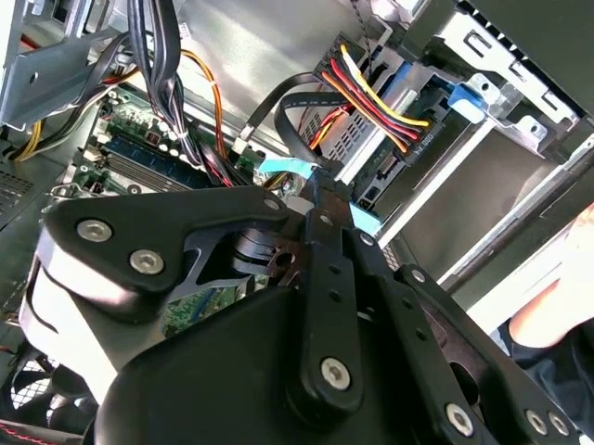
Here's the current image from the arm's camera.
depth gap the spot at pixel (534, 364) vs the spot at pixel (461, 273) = 44.0 cm
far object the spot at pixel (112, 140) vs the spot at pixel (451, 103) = The spot at pixel (112, 140)
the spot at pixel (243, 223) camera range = 10.3 cm
